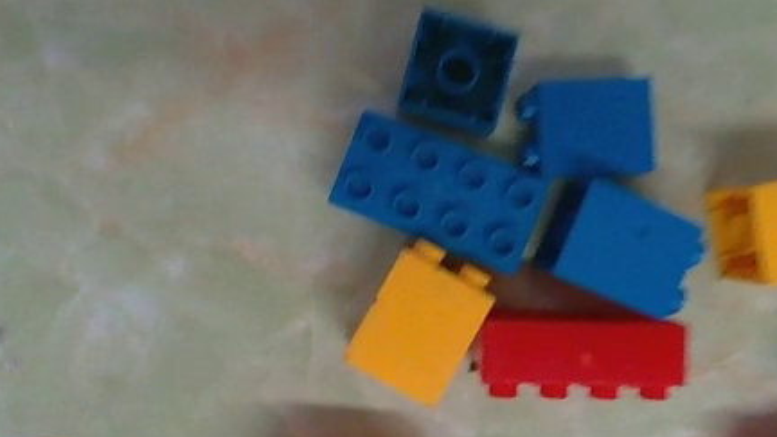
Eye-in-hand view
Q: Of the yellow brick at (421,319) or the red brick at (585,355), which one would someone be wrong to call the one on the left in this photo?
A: the red brick
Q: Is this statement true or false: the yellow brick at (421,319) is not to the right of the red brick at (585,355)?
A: true
